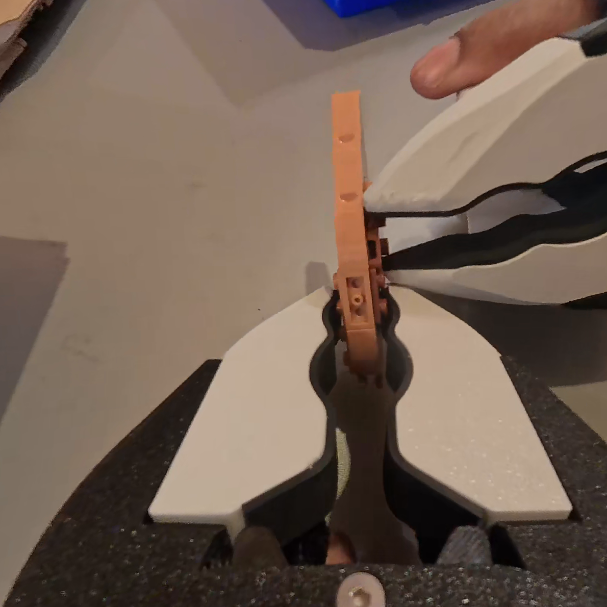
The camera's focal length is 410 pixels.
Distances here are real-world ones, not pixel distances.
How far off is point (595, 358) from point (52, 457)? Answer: 21.1 cm
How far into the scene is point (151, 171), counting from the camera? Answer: 20.4 cm
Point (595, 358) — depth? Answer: 15.9 cm
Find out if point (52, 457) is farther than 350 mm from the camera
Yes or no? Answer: no
